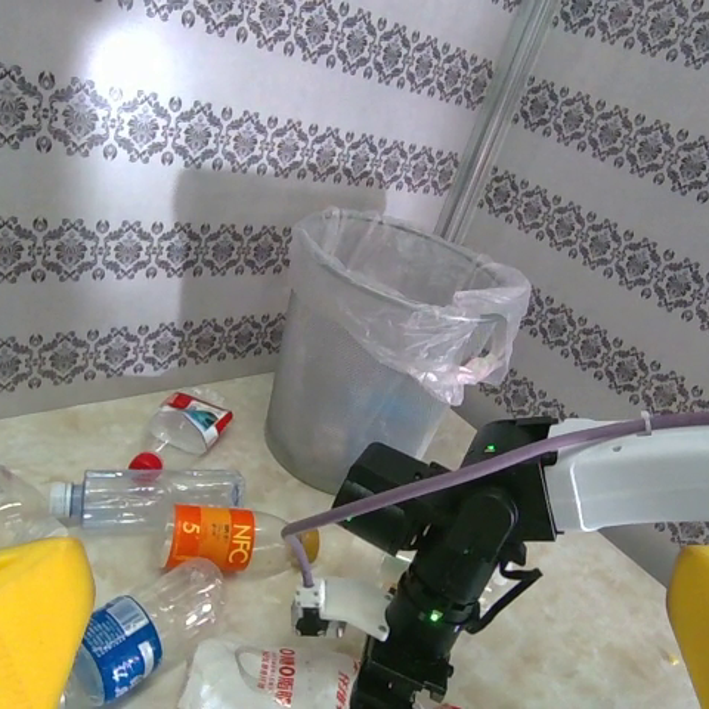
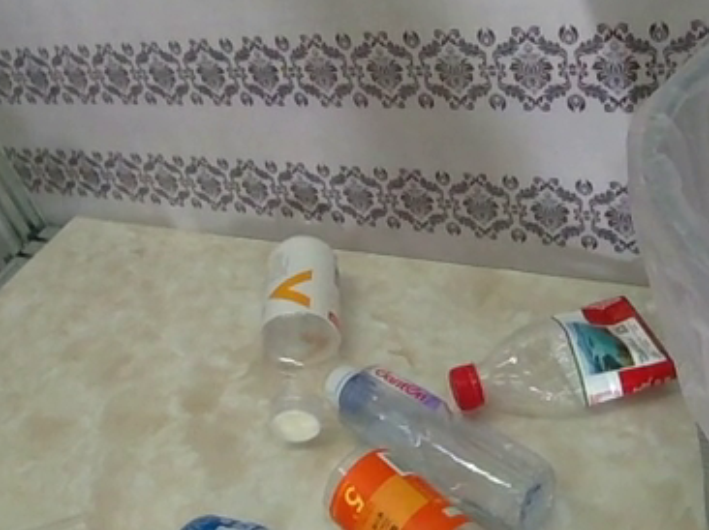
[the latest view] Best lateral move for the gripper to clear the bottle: left.
